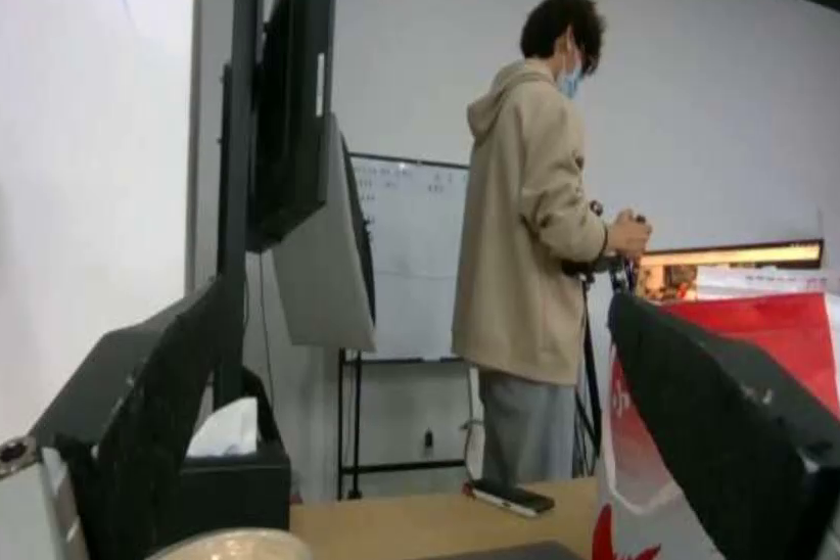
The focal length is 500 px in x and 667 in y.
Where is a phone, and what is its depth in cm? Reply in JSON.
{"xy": [520, 502], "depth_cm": 89.3}
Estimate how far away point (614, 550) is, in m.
0.615
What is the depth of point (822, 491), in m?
0.073
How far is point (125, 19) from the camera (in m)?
0.765
